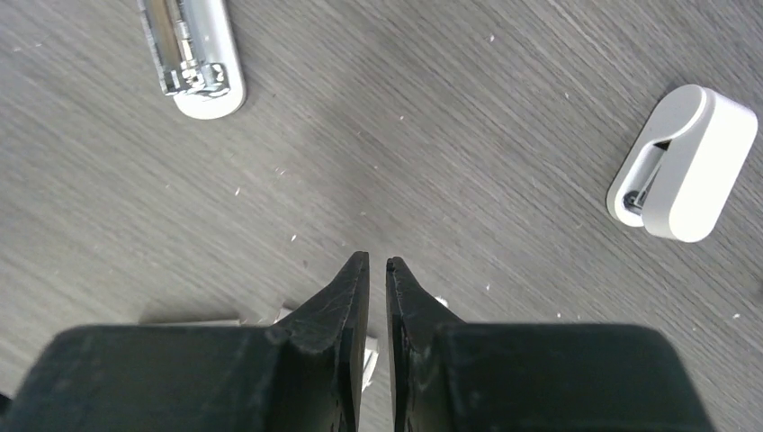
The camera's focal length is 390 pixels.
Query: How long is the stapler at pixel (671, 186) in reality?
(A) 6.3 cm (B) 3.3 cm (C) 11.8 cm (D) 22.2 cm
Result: A
